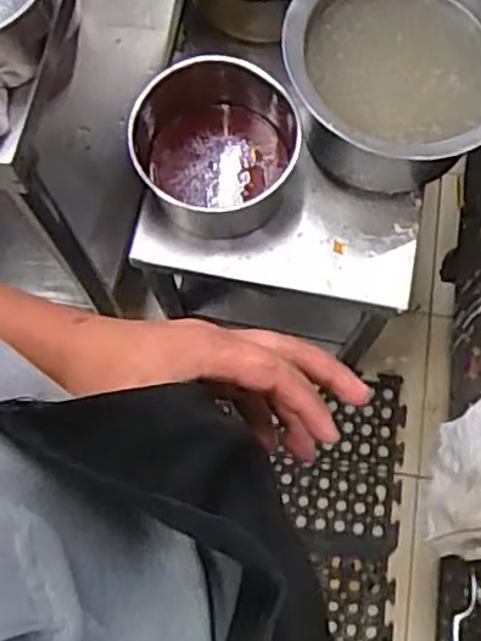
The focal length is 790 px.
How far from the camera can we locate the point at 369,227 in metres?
1.022

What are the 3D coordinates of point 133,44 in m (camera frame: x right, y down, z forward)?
(-0.204, -0.523, 1.463)

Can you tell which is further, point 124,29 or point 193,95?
point 124,29

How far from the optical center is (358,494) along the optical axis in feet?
4.814

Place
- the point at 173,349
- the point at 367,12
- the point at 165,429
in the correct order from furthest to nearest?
the point at 367,12
the point at 173,349
the point at 165,429

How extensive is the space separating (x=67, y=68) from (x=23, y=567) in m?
1.389

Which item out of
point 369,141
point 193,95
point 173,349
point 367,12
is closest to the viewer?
point 173,349

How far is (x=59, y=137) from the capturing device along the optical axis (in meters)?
1.396

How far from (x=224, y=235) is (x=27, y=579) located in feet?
2.559

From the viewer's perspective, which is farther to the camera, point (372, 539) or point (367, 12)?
point (372, 539)

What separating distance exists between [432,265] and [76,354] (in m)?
1.128

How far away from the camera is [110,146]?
1.408 m

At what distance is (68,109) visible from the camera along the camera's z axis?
1.410m

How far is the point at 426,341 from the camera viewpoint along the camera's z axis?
58.77 inches

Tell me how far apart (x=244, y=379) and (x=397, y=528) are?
111.1 centimetres

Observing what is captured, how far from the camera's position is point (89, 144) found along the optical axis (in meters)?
1.405

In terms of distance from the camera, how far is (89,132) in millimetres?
1403

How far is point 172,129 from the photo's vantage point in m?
1.067

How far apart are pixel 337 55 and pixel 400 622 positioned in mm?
965

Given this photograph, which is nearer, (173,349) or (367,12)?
(173,349)

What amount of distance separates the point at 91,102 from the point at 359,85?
627 mm

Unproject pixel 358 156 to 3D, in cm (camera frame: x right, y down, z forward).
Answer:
(15.0, -20.7, 97.9)

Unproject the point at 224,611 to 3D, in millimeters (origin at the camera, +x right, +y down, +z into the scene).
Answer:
(-6, 128, 374)
